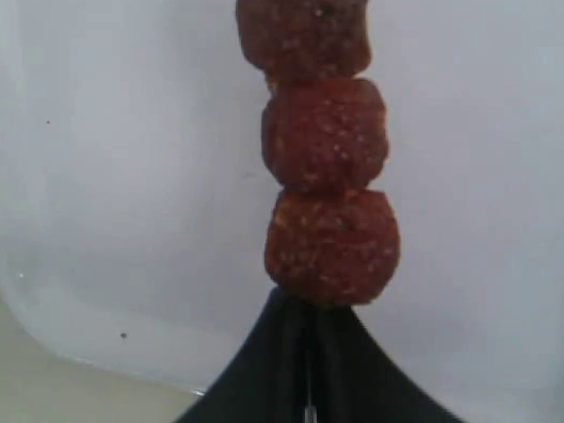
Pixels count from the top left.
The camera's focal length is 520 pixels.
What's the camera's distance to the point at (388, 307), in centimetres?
About 13.9 centimetres
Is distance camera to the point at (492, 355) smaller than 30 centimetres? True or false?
True
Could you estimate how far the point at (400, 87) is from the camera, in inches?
About 4.7 inches
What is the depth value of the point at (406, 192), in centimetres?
About 12.7 centimetres
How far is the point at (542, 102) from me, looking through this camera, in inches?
About 4.3 inches
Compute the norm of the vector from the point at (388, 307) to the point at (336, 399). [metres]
About 0.067 metres
